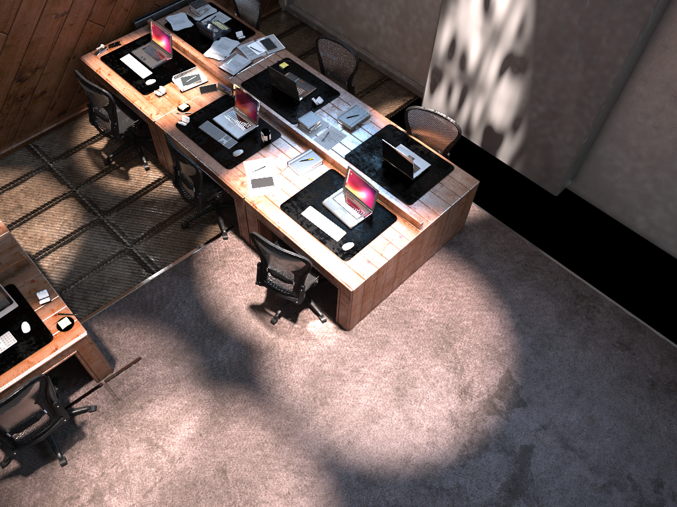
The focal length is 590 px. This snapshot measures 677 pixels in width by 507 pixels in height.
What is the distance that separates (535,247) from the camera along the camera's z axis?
19.8ft

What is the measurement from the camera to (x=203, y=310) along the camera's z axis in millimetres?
5470

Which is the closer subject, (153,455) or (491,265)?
(153,455)

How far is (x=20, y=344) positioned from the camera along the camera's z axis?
4415 millimetres

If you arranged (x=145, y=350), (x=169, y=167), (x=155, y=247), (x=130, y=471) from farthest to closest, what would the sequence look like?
(x=169, y=167) > (x=155, y=247) > (x=145, y=350) > (x=130, y=471)

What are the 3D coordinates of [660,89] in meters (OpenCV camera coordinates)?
(2.81, -1.43, 5.12)

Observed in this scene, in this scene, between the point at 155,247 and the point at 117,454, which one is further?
the point at 155,247

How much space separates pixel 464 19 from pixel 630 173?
2251mm

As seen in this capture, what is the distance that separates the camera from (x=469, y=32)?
582 cm

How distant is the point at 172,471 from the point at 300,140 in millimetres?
3183

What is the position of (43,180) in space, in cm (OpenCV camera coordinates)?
(-318, -79, 631)

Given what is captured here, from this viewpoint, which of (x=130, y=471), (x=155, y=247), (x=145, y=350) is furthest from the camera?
(x=155, y=247)

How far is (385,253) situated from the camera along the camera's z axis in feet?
16.5

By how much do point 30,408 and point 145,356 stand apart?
114cm

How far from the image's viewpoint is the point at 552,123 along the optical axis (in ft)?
18.8

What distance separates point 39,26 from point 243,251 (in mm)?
3093

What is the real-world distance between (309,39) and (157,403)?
5198 mm

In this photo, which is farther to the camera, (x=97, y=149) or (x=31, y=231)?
(x=97, y=149)

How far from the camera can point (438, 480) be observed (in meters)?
4.67

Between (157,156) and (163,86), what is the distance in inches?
31.9

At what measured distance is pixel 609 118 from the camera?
5.64m

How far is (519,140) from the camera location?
20.3 feet

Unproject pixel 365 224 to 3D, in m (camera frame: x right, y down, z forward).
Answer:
(0.24, -0.26, 5.18)
